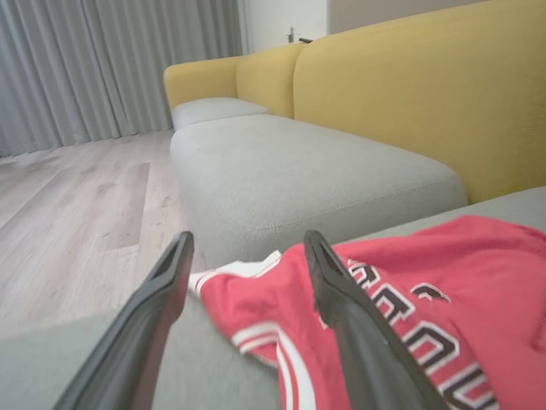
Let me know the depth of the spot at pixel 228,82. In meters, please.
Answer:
2.464 meters
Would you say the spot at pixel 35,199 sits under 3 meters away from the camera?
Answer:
Yes
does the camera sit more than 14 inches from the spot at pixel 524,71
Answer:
Yes
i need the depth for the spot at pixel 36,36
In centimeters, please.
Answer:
246.0 centimeters
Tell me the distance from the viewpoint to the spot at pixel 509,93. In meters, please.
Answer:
0.581 meters
